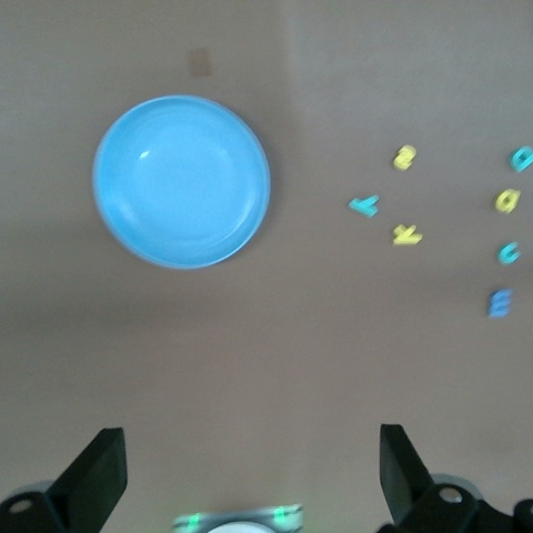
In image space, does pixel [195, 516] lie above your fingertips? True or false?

False.

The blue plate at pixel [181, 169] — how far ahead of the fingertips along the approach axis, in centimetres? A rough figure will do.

36

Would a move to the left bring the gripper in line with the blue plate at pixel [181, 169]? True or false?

True.

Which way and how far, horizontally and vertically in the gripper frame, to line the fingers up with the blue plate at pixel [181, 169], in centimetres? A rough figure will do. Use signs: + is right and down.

[-11, -15]

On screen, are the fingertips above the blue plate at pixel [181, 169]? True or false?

False.

